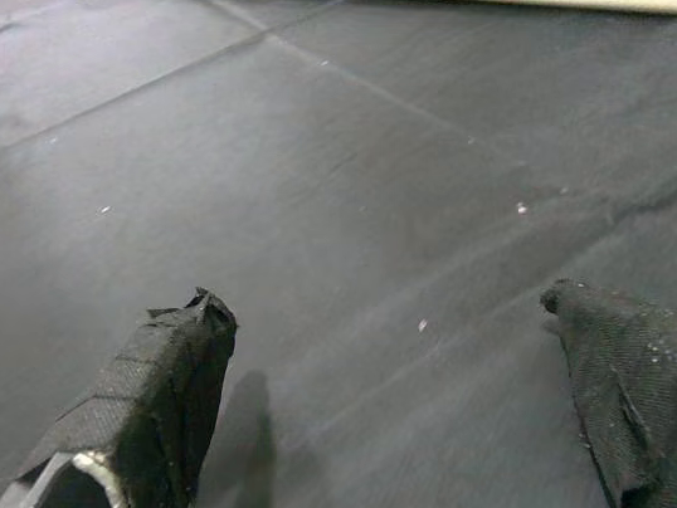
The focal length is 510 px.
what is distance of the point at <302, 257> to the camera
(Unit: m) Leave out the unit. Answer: 0.157
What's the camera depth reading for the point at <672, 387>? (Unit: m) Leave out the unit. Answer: 0.065
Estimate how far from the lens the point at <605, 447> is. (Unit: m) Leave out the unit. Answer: 0.076
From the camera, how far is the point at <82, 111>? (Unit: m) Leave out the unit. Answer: 0.257
